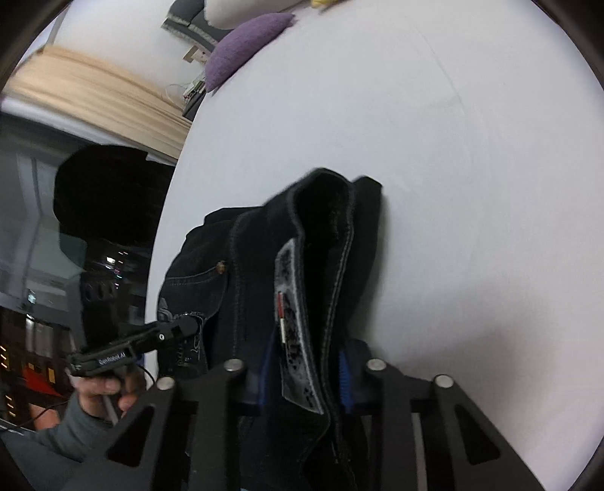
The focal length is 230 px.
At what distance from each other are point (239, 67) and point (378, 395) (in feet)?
2.824

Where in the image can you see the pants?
(325, 226)

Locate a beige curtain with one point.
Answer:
(94, 86)

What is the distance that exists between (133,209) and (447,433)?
51.23 inches

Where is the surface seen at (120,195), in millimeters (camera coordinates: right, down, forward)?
(-925, -333, 874)

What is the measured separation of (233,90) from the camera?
43.7cm

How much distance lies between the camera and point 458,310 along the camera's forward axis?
0.257 ft

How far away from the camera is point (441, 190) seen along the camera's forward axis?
0.302 ft

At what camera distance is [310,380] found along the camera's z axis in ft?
0.289

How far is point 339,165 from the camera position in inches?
5.58

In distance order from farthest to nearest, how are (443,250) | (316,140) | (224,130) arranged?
(224,130) → (316,140) → (443,250)

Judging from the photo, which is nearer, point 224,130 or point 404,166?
point 404,166

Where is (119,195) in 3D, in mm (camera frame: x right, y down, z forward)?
(-928, -331, 871)

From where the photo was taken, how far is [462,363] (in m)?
0.072

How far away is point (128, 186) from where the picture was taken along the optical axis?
2.917ft

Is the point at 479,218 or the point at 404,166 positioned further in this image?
the point at 404,166

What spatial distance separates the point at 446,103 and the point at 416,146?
4.2cm

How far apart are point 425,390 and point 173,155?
6.064 feet

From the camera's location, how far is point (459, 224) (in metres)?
0.084

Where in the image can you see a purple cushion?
(245,49)
